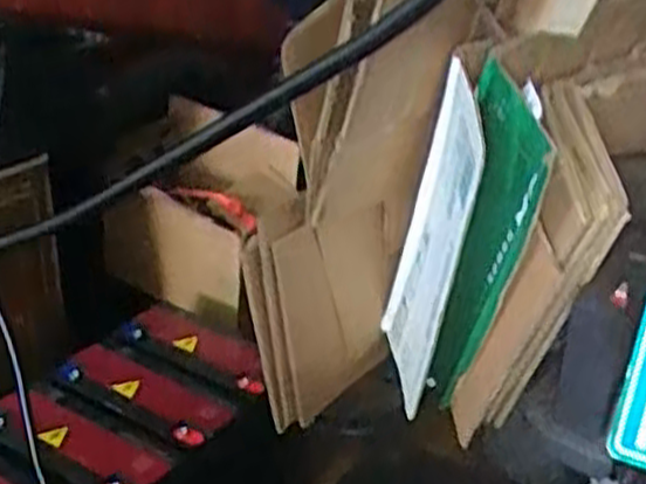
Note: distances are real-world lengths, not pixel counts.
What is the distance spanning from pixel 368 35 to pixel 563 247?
7.18 inches

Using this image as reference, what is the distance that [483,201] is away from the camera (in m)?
0.580

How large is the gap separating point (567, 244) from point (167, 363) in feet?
1.077

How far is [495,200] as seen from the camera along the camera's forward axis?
590mm

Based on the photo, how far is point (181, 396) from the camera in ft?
2.412

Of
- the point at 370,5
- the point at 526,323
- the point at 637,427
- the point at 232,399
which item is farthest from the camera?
the point at 232,399

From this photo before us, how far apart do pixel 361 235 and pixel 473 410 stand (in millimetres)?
160

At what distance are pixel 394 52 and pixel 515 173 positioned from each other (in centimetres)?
11.1

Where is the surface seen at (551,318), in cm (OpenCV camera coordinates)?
(15.4, 5.1, 61.4)

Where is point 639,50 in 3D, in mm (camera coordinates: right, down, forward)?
(267, -162, 771)

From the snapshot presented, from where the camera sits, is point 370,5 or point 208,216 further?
point 208,216

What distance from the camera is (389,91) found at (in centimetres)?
60.8

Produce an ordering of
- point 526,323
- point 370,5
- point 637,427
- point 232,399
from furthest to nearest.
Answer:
point 232,399 > point 526,323 > point 370,5 > point 637,427

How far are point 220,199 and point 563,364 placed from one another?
0.310 m

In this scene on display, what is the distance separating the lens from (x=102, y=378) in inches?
28.23

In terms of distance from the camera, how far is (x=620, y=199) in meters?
0.566

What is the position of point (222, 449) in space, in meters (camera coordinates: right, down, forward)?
(-0.075, 0.156, 0.694)

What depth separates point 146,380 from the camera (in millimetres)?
727

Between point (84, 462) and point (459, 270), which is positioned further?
point (84, 462)

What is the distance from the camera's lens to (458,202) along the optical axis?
1.927 ft

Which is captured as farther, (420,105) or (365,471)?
(365,471)

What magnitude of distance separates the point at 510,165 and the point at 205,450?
309 mm

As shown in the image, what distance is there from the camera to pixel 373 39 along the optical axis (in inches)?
22.94
